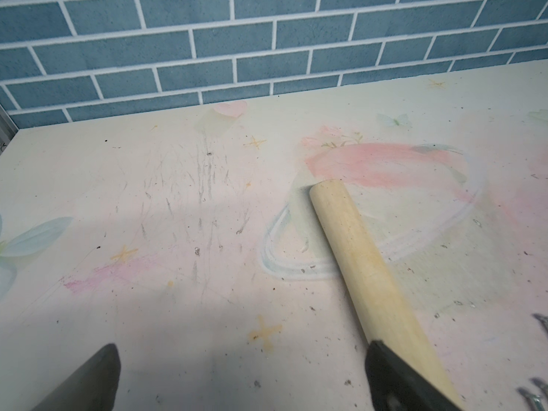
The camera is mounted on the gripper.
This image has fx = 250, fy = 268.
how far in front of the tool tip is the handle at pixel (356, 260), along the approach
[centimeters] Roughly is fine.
About 9 cm.
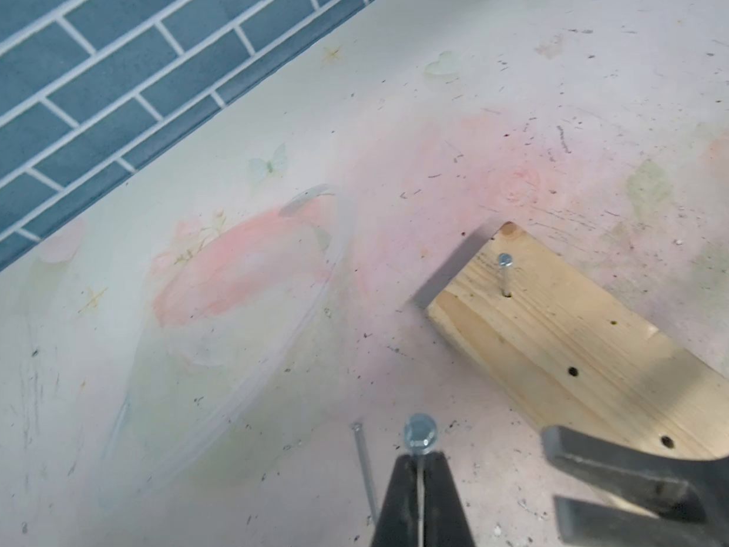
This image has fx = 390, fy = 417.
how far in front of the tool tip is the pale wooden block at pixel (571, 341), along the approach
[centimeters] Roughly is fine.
About 10 cm.
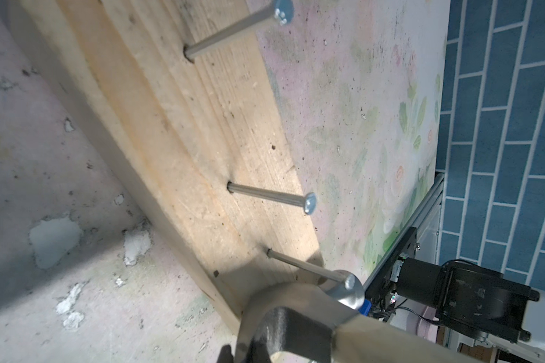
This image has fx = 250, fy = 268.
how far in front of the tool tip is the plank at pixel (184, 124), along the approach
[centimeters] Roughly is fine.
About 4 cm.
